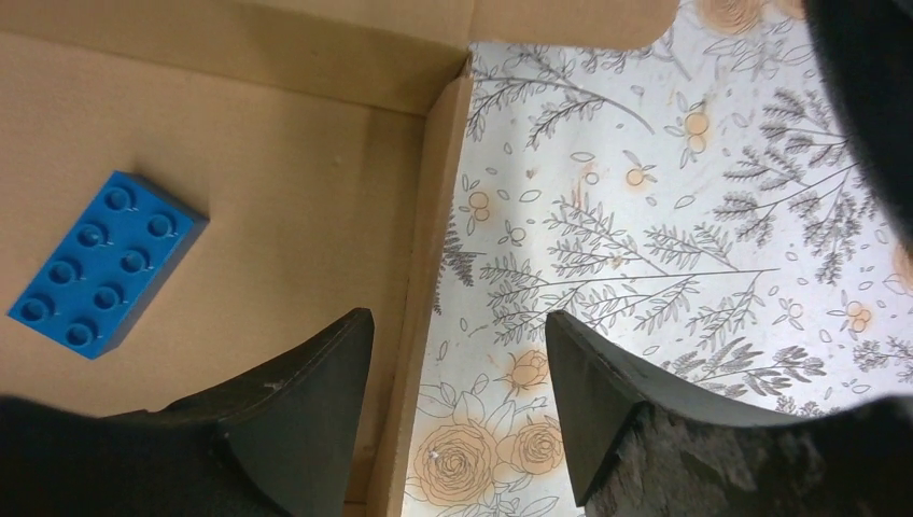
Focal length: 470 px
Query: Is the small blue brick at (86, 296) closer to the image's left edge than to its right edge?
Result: Yes.
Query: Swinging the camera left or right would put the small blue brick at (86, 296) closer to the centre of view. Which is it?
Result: Left.
